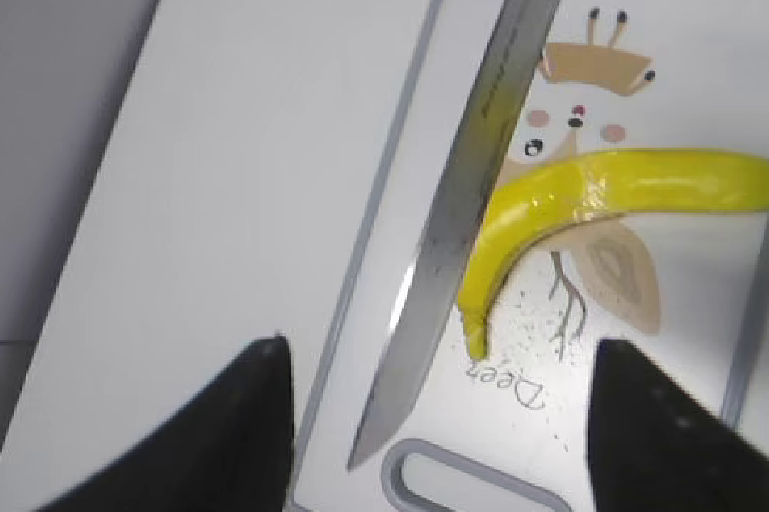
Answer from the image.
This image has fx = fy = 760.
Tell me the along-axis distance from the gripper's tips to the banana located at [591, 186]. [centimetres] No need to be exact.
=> Approximately 26 centimetres
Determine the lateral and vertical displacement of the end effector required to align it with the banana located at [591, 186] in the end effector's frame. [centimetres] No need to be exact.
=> 8 centimetres right, 6 centimetres down
